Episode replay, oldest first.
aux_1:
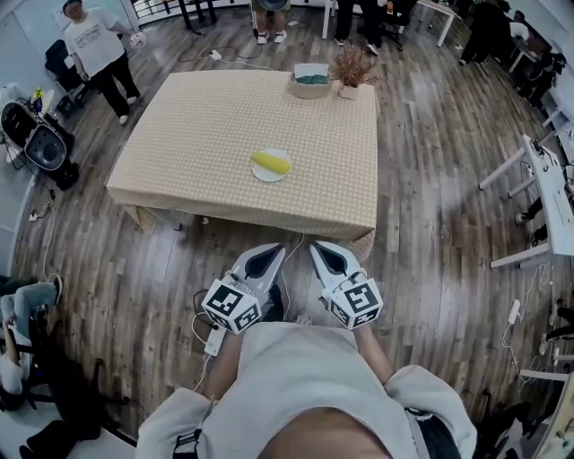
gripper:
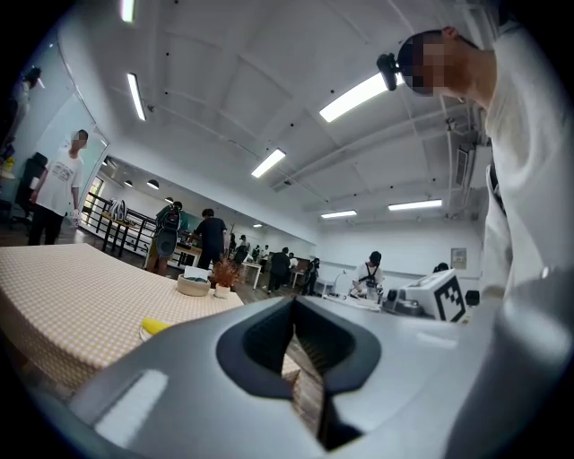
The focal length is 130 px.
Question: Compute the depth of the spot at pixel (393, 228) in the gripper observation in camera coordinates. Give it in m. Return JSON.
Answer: {"value_m": 3.88}

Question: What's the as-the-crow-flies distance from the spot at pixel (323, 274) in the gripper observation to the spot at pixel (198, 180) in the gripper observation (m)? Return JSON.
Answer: {"value_m": 5.49}

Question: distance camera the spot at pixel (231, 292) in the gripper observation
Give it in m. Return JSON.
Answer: {"value_m": 0.93}

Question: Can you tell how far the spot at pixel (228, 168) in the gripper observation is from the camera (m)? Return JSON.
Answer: {"value_m": 3.71}

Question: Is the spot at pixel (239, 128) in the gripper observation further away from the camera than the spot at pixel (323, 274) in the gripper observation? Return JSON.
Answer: {"value": false}

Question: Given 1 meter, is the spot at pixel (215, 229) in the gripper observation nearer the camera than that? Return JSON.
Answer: {"value": false}

